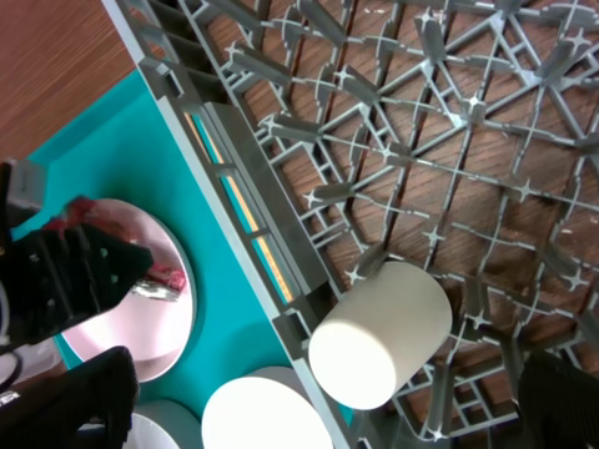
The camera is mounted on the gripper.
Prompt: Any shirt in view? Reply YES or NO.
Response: NO.

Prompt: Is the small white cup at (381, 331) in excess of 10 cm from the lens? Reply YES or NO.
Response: YES.

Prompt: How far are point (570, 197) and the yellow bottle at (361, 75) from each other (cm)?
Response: The camera can't see the yellow bottle from here.

